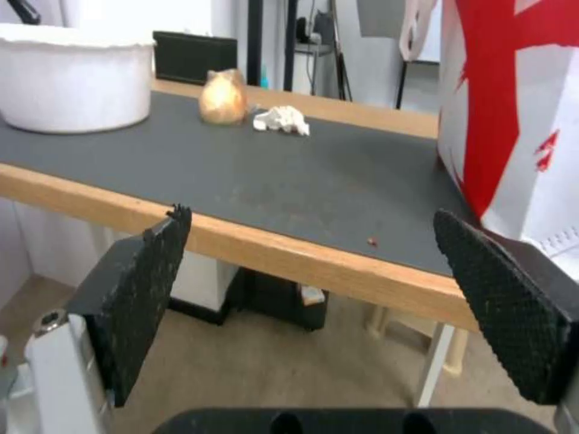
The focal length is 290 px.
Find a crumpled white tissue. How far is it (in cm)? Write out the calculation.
Pixel: (281, 120)
Edges: (254, 115), (305, 121)
Apparent size = √((305 - 254)² + (121 - 115)²) = 51 px
Real size ≈ 8.8 cm
Distance = focal length × real size / apparent size = 290 × 8.8 / 51 = 50.0 cm
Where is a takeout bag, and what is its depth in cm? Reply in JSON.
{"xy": [512, 108], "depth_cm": 23.1}
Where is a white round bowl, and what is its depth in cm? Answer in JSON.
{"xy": [75, 84], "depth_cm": 37.9}
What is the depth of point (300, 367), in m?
1.155
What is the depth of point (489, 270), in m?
0.092
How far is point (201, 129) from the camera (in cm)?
48.7
